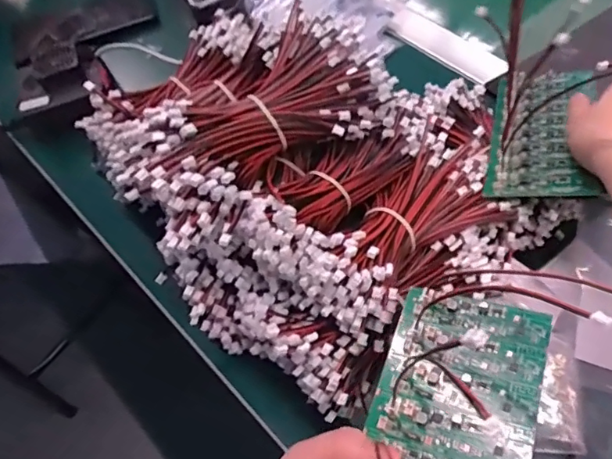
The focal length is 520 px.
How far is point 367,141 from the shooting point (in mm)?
360

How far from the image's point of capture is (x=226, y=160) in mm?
326

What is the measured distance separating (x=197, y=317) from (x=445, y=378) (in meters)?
0.19

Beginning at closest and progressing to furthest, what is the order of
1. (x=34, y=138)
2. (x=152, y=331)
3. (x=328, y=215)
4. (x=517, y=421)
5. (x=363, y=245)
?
1. (x=517, y=421)
2. (x=363, y=245)
3. (x=328, y=215)
4. (x=34, y=138)
5. (x=152, y=331)

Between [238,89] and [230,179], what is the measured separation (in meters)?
0.10

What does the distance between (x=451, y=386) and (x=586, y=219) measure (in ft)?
0.68

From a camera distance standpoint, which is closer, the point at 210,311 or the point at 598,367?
the point at 598,367

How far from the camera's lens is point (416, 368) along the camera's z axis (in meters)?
0.27

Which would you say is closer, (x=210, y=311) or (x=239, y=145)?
(x=239, y=145)

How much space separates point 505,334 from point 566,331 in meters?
0.09

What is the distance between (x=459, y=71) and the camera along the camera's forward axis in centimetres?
56.0

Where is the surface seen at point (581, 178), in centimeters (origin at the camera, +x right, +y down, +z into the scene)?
(18.4, -3.4, 32.0)

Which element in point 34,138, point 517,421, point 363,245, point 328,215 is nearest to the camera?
point 517,421

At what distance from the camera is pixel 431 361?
0.27m

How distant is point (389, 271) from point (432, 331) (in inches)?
1.95

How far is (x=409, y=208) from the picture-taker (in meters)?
0.34

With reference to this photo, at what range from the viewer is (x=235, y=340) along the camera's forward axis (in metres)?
0.39

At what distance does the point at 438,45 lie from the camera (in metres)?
0.56

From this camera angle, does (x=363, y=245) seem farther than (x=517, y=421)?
Yes

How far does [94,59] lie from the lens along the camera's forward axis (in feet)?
1.85

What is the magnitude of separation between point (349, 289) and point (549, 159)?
177 mm

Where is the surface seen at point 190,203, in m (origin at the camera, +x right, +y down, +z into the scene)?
(-0.063, -0.014, 0.321)

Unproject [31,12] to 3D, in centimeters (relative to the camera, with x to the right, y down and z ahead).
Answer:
(-31.4, -25.5, 70.9)
